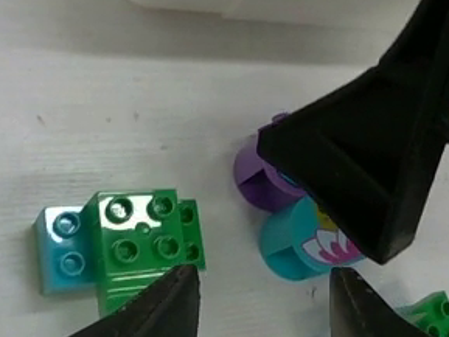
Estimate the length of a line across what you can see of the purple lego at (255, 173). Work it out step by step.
Physical size ≈ 3.7 cm
Edge pixels: (238, 152), (284, 207)
Size in pixels = √((284 − 238)² + (207 − 152)²) = 72 px
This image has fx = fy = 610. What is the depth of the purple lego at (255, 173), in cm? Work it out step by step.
Distance from the camera = focal length × physical size ÷ size in pixels = 610 × 3.7 ÷ 72 = 31.3 cm
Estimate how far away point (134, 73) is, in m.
0.29
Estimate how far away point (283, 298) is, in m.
0.30
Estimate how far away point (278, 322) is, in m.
0.30
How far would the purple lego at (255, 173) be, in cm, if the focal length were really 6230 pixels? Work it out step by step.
Distance from the camera = focal length × physical size ÷ size in pixels = 6230 × 3.7 ÷ 72 = 320.2 cm
